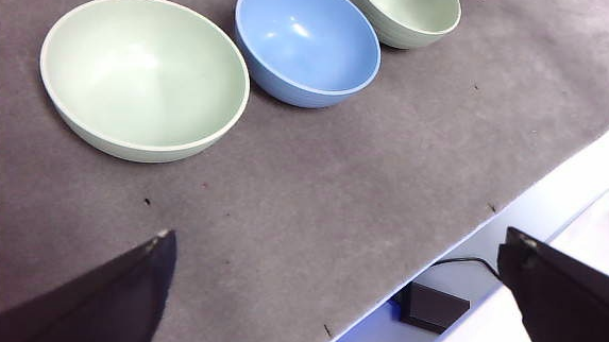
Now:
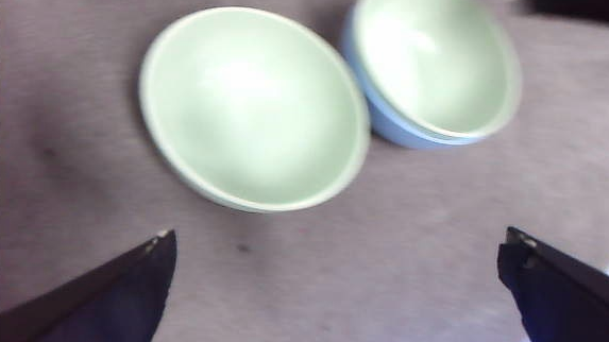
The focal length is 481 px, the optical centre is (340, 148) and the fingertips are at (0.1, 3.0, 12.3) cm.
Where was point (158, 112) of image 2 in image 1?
[56, 86]
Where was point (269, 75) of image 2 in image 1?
[166, 56]
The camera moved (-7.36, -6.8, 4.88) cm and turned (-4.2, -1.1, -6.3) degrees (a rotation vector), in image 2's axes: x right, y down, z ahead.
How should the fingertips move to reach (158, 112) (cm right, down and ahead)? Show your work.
In image 1: (56, 86)
Lens distortion: small
Corrected for the turn = (56, 86) rotated by (4.2, 1.1, 6.3) degrees = (75, 20)
Shift in y = 20 - 112 = -92 px
Pixels from centre = 20 - 148 = -128 px
Depth = (focal length × move down - pixels from centre × move ahead) / shift = (481 × (-6.8) - (-128) × 4.88) / (-92) = (-3270.8 - (-624.64)) / (-92) = -2646.16 / (-92) = 28.8 cm
Right of the camera = (x - centre x) × depth / focal length = (158 - 340) × 28.8 / 481 = -10.9 cm
Down from the camera = (y - centre y) × depth / focal length = (112 - 148) × 28.8 / 481 = -2.2 cm
From the fingertips = (right, down, depth) - fingertips = (-10.9, -2.2, 28.8) - (0.1, 3.0, 12.3) = (-11.0, -5.2, 16.5) cm
Between the fingers? no
